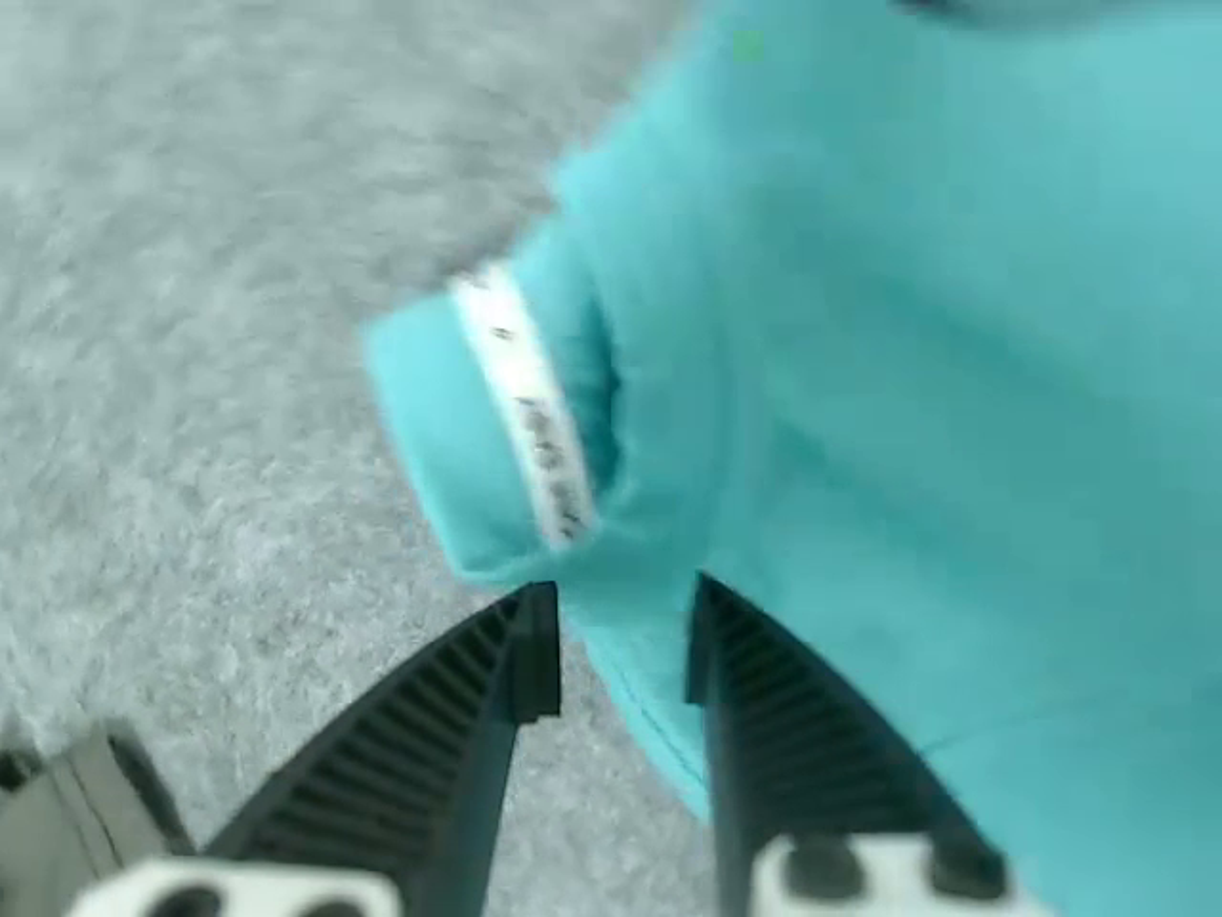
the white tape strip max extent = 5.1 centimeters.
the white tape strip distance from lens = 14.7 centimeters.
object width the white tape strip = 1.1 centimeters.
